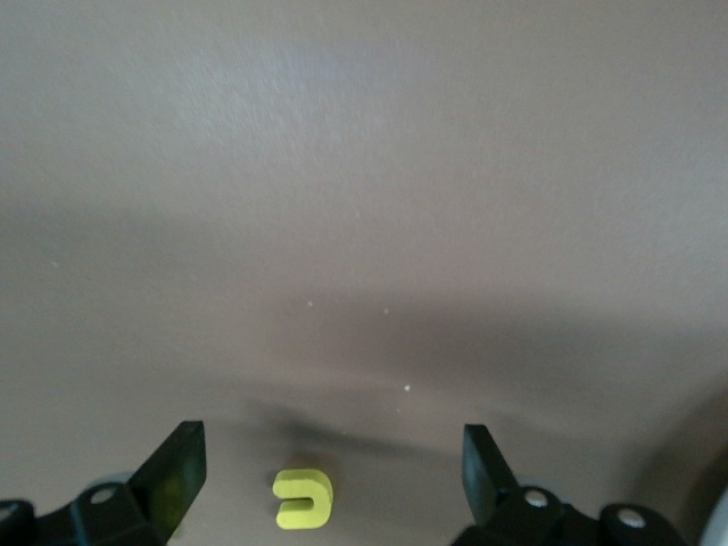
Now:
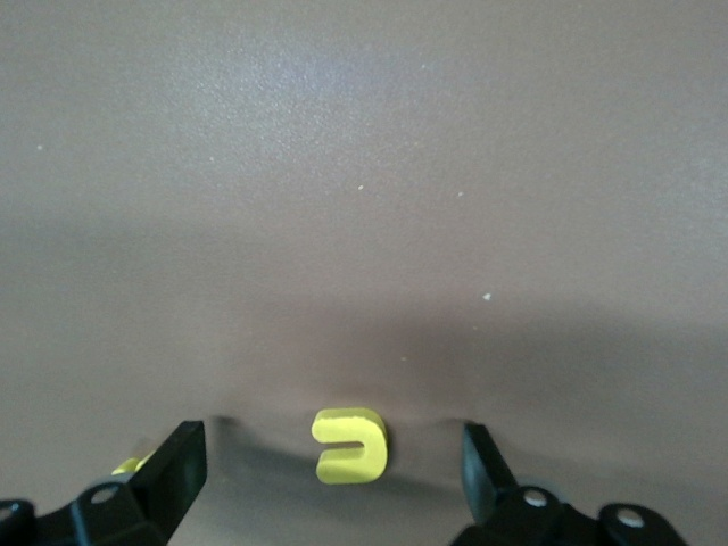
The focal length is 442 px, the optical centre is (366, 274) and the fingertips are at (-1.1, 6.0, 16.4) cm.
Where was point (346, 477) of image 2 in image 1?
[299, 524]
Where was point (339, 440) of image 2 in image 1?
[294, 497]
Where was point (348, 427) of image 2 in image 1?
[301, 486]
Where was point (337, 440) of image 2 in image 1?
[292, 496]
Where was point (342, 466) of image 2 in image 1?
[297, 516]
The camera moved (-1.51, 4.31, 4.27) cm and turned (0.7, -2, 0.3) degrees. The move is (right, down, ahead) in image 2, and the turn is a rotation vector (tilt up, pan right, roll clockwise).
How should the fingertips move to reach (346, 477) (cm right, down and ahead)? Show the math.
Same point in image 1: (299, 524)
Lens distortion: small
Corrected for the turn = (299, 524) rotated by (-0.7, 2, -0.3) degrees = (316, 530)
Disparity in y = 530 - 477 = 53 px
Pixels from centre = 530 - 274 = 256 px
Depth = (focal length * move down - pixels from centre * move ahead) / disparity = (442 * 4.31 - 256 * 4.27) / 53 = (1905.02 - 1093.12) / 53 = 811.9 / 53 = 15.3 cm
Right of the camera = (x - centre x) * depth / focal length = (346 - 366) * 15.3 / 442 = -0.7 cm
Down from the camera = (y - centre y) * depth / focal length = (477 - 274) * 15.3 / 442 = 7.0 cm
Offset = (right, down, depth) - fingertips = (-0.7, 7.0, 15.3) - (-1.1, 6.0, 16.4) = (0.4, 1.0, -1.1) cm
Between the fingers? maybe
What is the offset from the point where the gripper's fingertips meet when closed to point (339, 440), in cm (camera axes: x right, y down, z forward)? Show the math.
Same point in image 1: (294, 497)
Lens distortion: small
Corrected for the turn = (294, 497) rotated by (-0.7, 2, -0.3) degrees = (311, 503)
Disparity in y = 503 - 440 = 63 px
Pixels from centre = 503 - 274 = 229 px
Depth = (focal length * move down - pixels from centre * move ahead) / disparity = (442 * 4.31 - 229 * 4.27) / 63 = (1905.02 - 977.83) / 63 = 927.19 / 63 = 14.7 cm
Right of the camera = (x - centre x) * depth / focal length = (339 - 366) * 14.7 / 442 = -0.9 cm
Down from the camera = (y - centre y) * depth / focal length = (440 - 274) * 14.7 / 442 = 5.5 cm
Offset = (right, down, depth) - fingertips = (-0.9, 5.5, 14.7) - (-1.1, 6.0, 16.4) = (0.2, -0.5, -1.7) cm
Between the fingers? yes
